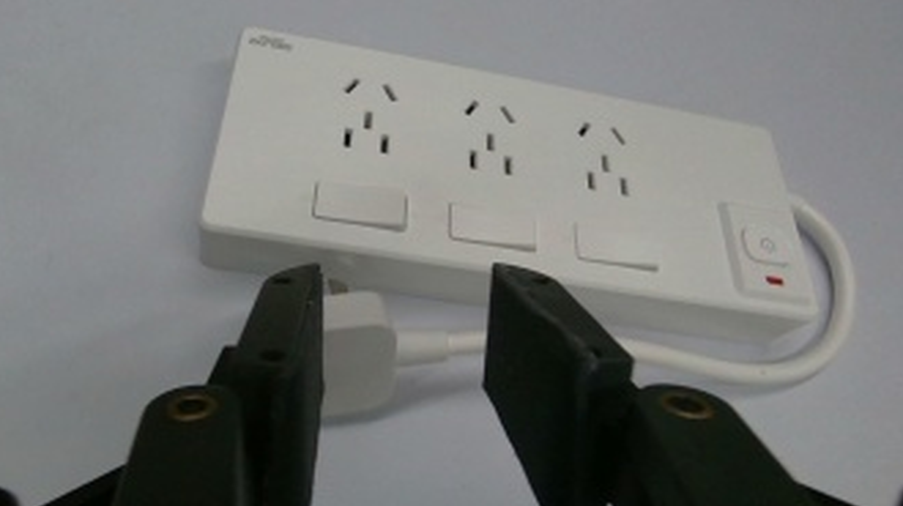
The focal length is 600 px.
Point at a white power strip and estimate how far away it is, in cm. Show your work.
Position in the image: (499, 187)
Endpoints: (216, 145), (793, 227)
Span in the image = sqrt((793 - 216)**2 + (227 - 145)**2) = 583 px
Real span ~ 20.9 cm
Distance = focal length * real span / span in the image = 600 * 20.9 / 583 = 21.5 cm
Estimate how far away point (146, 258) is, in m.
0.198
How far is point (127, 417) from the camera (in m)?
0.177
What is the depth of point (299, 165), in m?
0.193
